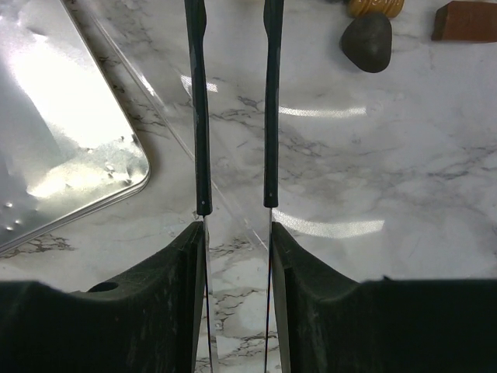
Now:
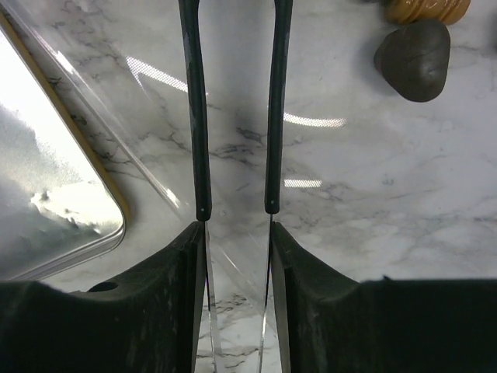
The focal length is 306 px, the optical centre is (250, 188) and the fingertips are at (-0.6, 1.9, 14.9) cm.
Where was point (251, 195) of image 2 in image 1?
[248, 151]
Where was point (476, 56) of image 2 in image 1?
[417, 42]
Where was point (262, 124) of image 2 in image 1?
[257, 94]
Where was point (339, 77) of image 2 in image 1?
[315, 57]
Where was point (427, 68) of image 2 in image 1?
[376, 48]
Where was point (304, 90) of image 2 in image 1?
[289, 68]
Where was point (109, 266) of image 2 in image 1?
[134, 210]
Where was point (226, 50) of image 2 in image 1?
[230, 37]
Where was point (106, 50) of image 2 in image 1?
[142, 36]
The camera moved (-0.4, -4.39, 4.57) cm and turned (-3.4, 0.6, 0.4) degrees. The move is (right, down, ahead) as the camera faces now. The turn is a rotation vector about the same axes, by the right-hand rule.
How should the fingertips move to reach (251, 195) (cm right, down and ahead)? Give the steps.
Same point in image 1: (248, 151)
Lens distortion: small
Corrected for the turn = (248, 151) rotated by (3.4, -0.6, -0.4) degrees = (244, 132)
Parallax in y = 132 − 195 = -63 px
Pixels from centre = 132 − 188 = -56 px
Depth = (focal length × move down − pixels from centre × move ahead) / parallax = (306 × (-4.39) − (-56) × 4.57) / (-63) = (-1343.34 − (-255.92)) / (-63) = -1087.42 / (-63) = 17.3 cm
Right of the camera = (x − centre x) × depth / focal length = (251 − 250) × 17.3 / 306 = 0.1 cm
Down from the camera = (y − centre y) × depth / focal length = (195 − 188) × 17.3 / 306 = 0.4 cm
From the fingertips = (right, down, depth) − fingertips = (0.1, 0.4, 17.3) − (-0.6, 1.9, 14.9) = (0.7, -1.5, 2.4) cm
Between the fingers? no
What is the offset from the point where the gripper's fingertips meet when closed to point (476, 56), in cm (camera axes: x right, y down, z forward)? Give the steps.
Same point in image 1: (417, 42)
Lens distortion: small
Corrected for the turn = (417, 42) rotated by (3.4, -0.6, -0.4) degrees = (417, 19)
Parallax in x = 417 − 476 = -59 px
Pixels from centre = 417 − 250 = 167 px
Depth = (focal length × move right − pixels from centre × move ahead) / parallax = (306 × (-0.4) − 167 × 4.57) / (-59) = (-122.4 − 763.19) / (-59) = -885.59 / (-59) = 15.0 cm
Right of the camera ≈ 11.2 cm
Down from the camera ≈ -6.6 cm
From the fingertips = (right, down, depth) − fingertips = (11.2, -6.6, 15.0) − (-0.6, 1.9, 14.9) = (11.8, -8.5, 0.1) cm
Between the fingers? no
